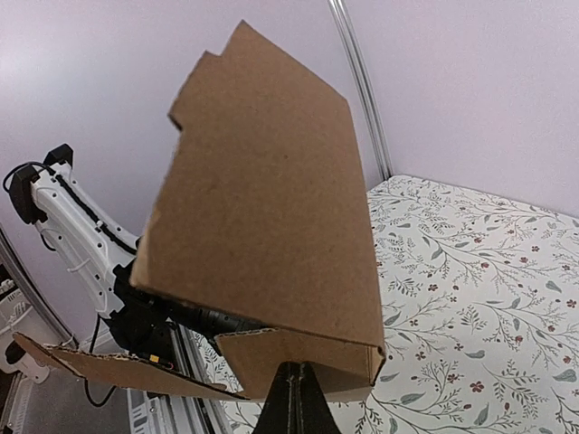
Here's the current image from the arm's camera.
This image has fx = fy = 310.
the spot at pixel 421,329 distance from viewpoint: 403 millimeters
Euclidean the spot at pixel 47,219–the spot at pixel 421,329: 567 millimeters
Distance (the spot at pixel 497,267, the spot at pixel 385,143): 544 millimeters
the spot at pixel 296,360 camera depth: 87 millimeters
